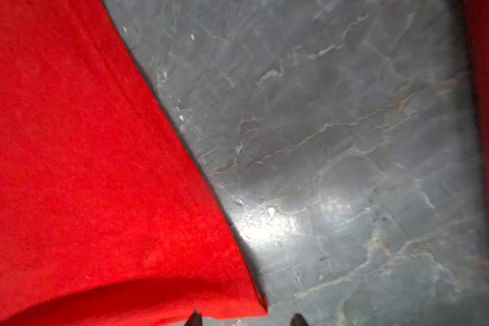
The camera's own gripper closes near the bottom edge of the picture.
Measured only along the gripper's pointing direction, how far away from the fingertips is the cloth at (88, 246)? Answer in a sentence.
Measured along the approach axis, the fingertips are short of the cloth at (88, 246) by 7.8cm.
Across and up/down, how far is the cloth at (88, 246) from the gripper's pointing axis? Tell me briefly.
It's 12.1cm left and 2.3cm down.
